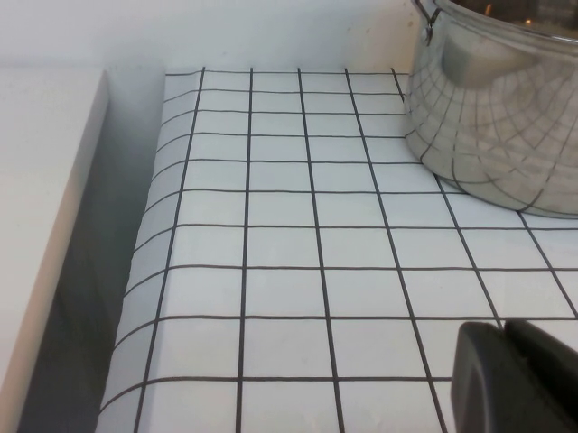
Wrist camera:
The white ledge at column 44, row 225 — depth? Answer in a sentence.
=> The white ledge at column 44, row 225 sits 39.9 centimeters from the camera.
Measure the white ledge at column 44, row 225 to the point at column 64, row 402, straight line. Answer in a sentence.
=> The Euclidean distance from the white ledge at column 44, row 225 to the point at column 64, row 402 measures 35.1 centimeters.
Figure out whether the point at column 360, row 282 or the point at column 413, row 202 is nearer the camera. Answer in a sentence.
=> From the camera's viewpoint, the closer of the point at column 413, row 202 and the point at column 360, row 282 is the point at column 360, row 282.
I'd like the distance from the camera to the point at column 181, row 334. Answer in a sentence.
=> Along the camera's viewing axis, the point at column 181, row 334 is 31.0 centimeters out.
